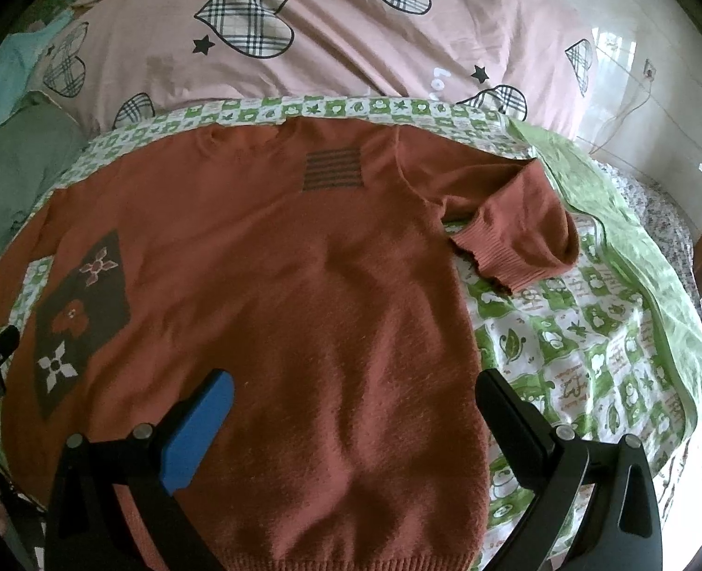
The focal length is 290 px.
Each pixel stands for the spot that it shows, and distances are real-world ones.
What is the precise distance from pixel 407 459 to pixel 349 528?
5.3 cm

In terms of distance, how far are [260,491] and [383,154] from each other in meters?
0.371

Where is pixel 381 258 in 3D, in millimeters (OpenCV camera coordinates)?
(25, -23, 240)

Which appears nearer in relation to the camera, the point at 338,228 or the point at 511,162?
the point at 338,228

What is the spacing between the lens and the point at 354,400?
6.27 inches

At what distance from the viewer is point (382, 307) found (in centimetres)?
20.4

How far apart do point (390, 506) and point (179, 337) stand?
196 millimetres

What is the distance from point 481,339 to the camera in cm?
18.8

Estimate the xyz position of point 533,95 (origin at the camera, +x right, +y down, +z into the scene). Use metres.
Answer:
(0.427, -0.449, 0.460)

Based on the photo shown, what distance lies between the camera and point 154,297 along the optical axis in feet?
0.731

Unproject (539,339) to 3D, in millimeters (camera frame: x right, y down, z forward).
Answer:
(142, 41, 180)

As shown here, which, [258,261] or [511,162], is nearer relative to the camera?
[258,261]

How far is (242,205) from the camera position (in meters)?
0.306

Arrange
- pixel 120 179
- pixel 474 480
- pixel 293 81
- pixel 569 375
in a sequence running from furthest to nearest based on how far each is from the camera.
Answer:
pixel 293 81 → pixel 120 179 → pixel 569 375 → pixel 474 480

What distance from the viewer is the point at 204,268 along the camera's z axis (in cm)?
24.9

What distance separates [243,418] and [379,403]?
85 millimetres

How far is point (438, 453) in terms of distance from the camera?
140mm

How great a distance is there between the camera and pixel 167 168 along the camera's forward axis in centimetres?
33.7

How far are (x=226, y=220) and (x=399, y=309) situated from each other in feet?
0.694

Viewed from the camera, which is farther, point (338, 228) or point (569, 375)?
point (338, 228)

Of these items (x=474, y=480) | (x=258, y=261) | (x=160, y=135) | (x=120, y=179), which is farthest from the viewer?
(x=160, y=135)

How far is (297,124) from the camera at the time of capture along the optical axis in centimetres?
39.1

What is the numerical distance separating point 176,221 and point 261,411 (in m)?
0.247
